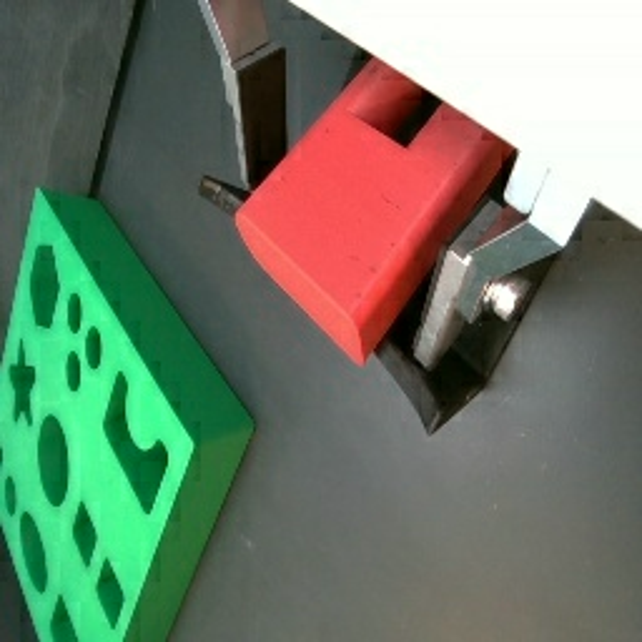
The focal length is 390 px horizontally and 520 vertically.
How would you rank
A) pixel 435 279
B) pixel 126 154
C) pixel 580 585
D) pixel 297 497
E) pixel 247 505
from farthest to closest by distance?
pixel 126 154 → pixel 247 505 → pixel 297 497 → pixel 580 585 → pixel 435 279

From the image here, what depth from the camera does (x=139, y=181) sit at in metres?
0.32

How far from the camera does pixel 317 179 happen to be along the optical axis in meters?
0.14

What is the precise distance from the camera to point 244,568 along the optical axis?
10.08 inches

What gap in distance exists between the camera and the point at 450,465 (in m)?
0.18

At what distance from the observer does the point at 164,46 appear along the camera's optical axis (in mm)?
297

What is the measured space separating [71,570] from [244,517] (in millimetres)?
141

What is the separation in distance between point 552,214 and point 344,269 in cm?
5.6

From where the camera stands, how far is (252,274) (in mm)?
250

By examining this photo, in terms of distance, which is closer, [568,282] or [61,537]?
[568,282]

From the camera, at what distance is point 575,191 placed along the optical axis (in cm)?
8.4

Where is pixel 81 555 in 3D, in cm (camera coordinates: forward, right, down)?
(27.6, -16.5, 12.4)

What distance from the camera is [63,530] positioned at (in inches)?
11.38

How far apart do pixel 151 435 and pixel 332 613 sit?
0.421 ft

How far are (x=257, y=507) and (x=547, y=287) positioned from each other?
0.19 metres

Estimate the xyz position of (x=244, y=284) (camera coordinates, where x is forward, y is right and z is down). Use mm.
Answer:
(254, -45, -19)

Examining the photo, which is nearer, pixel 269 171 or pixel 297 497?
pixel 269 171

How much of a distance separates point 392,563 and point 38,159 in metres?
0.36

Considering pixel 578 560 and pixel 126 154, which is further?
pixel 126 154

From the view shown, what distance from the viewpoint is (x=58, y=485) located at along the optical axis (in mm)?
316

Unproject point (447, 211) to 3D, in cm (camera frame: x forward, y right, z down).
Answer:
(12.9, 4.4, -2.7)

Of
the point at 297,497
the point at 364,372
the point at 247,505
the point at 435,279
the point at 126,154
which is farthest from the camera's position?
the point at 126,154

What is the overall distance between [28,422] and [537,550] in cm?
37.0
